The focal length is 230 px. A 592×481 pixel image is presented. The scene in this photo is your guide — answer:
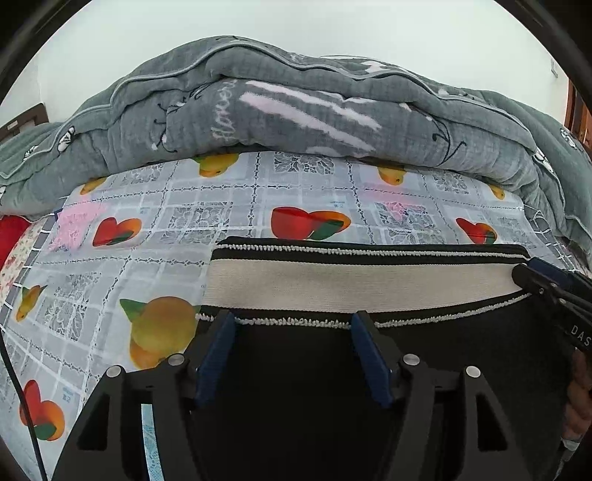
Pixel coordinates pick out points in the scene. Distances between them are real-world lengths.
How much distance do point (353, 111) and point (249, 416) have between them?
30.6 centimetres

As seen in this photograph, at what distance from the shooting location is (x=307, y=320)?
115mm

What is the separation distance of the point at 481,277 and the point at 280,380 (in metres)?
0.157

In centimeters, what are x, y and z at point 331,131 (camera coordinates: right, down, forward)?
(4.7, -15.0, 24.3)

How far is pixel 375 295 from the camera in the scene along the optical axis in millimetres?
122

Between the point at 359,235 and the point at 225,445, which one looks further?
the point at 359,235

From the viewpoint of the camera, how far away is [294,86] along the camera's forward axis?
0.238m

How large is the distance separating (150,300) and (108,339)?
0.050 m

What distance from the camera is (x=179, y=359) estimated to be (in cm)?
7.0

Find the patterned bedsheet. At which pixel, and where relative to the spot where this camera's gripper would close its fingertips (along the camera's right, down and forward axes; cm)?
(167, 236), offset (-13.3, -5.6, 8.6)

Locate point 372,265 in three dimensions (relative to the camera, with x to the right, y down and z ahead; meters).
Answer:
(0.047, 0.005, 0.129)

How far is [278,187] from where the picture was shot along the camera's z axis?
26.2 centimetres

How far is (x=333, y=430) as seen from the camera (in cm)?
8.6

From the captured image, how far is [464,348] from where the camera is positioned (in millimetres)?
103

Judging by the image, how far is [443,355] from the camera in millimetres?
103

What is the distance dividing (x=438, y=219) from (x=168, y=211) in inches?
13.26

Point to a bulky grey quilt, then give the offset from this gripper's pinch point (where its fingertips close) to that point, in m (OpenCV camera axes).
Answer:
[296,118], offset (0.005, -0.198, 0.105)

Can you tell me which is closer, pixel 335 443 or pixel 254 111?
pixel 335 443

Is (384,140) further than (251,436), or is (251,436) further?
(384,140)
